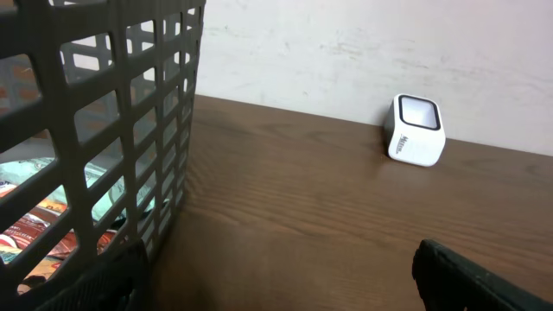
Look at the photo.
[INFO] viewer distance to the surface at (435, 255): 0.081 m
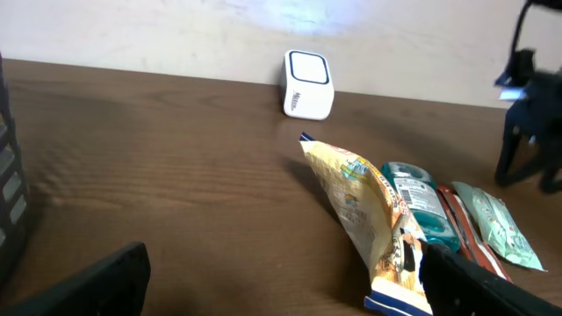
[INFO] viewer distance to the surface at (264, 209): 0.327 m
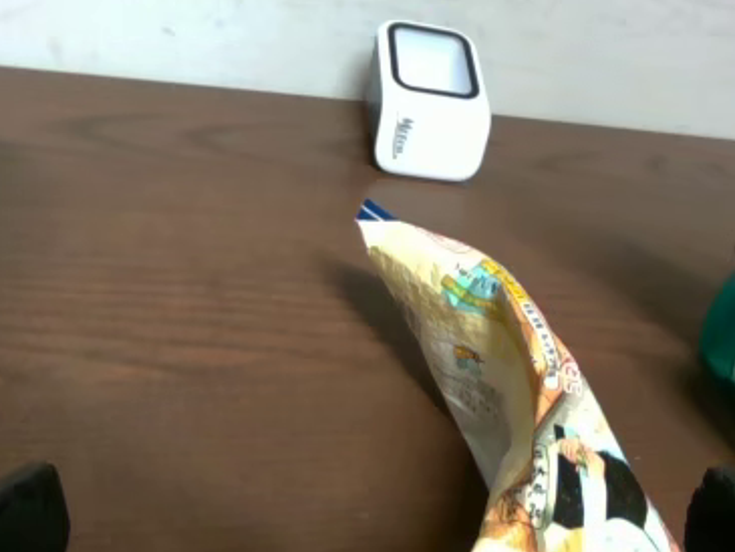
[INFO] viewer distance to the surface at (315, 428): 0.303 m
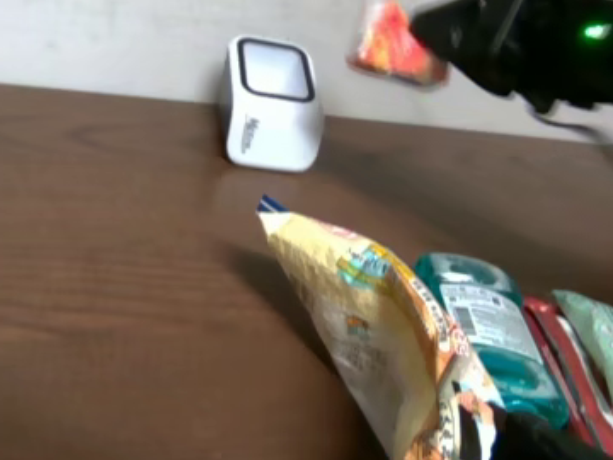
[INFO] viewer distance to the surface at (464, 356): 0.232 m
